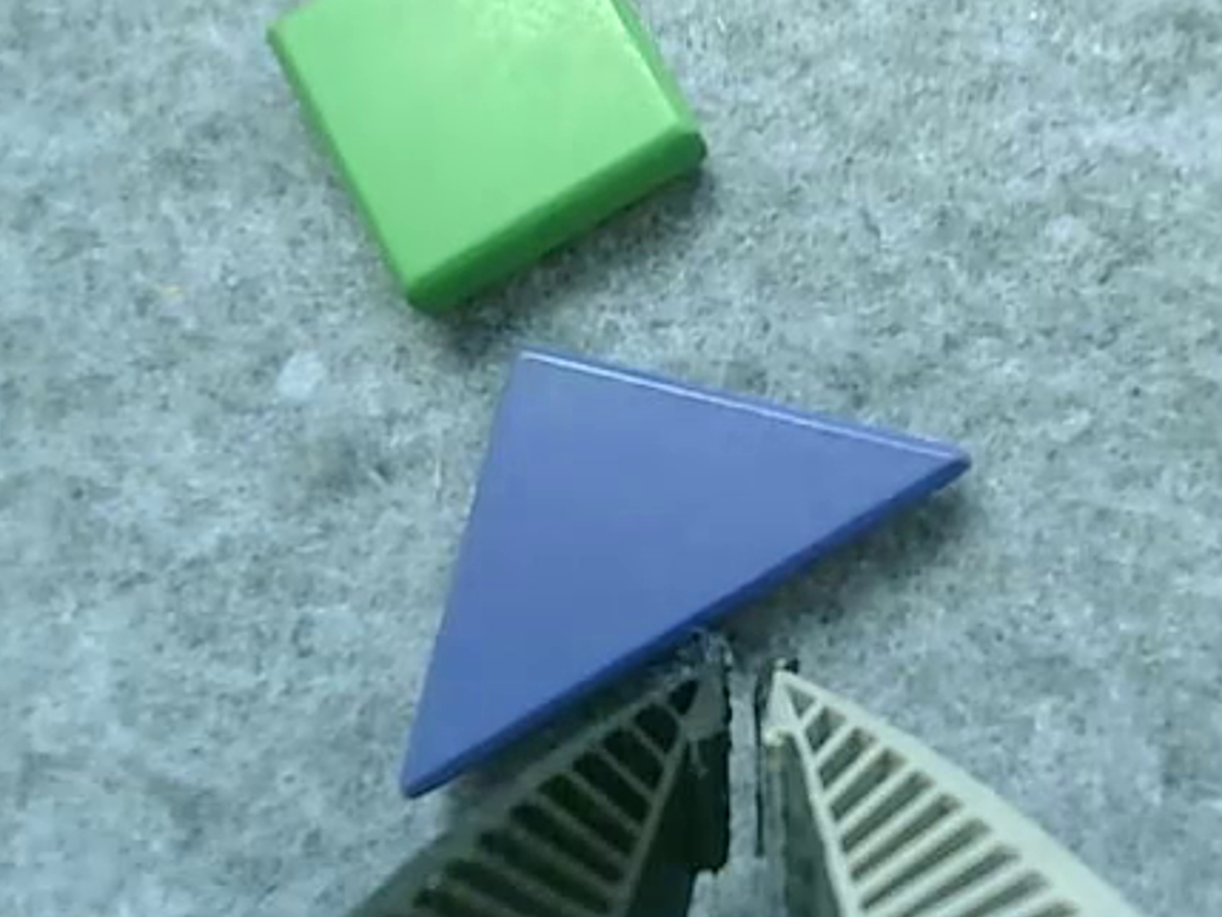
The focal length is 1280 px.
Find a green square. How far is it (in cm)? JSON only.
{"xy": [482, 78], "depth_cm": 13.4}
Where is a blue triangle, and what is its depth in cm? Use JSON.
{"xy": [636, 545], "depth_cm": 12.7}
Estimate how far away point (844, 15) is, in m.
0.141
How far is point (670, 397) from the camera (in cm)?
12.8
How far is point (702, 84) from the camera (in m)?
0.141
